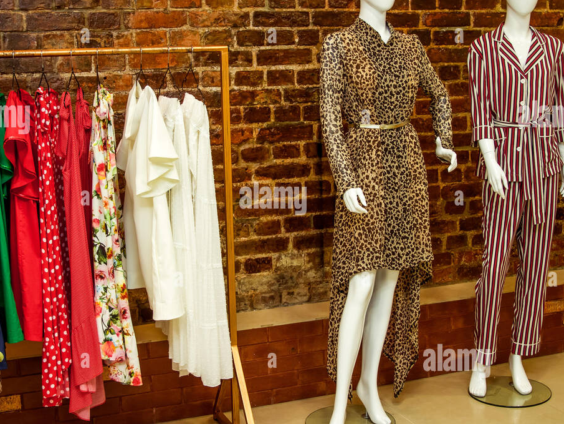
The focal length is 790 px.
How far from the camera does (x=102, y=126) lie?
267 centimetres

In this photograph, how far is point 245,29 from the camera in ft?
11.4

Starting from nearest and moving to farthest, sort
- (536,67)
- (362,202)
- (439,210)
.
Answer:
(362,202)
(536,67)
(439,210)

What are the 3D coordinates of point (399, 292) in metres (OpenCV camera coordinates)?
(0.48, 0.33, 3.23)

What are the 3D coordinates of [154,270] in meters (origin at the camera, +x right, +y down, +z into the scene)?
(-0.44, 0.20, 2.70)

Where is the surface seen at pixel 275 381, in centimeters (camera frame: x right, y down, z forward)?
(-3, 74, 341)

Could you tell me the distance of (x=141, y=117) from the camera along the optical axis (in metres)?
2.72

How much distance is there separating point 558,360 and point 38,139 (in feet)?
8.92

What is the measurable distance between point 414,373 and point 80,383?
166 centimetres

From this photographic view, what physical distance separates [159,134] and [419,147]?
99cm

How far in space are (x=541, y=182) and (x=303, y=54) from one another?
3.89 ft

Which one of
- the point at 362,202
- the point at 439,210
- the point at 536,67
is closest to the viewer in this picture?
the point at 362,202

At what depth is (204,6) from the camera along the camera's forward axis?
341 centimetres

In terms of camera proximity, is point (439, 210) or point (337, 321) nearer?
point (337, 321)

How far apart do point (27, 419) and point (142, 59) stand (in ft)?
5.02

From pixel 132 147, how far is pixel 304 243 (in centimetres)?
117

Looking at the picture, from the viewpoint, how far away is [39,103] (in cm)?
262

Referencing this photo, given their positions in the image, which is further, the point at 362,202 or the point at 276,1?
the point at 276,1

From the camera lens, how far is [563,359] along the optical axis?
12.8 feet

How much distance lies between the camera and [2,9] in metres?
3.10

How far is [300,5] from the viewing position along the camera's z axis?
141 inches

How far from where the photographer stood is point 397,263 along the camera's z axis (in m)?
2.97

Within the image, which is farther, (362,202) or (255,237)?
(255,237)
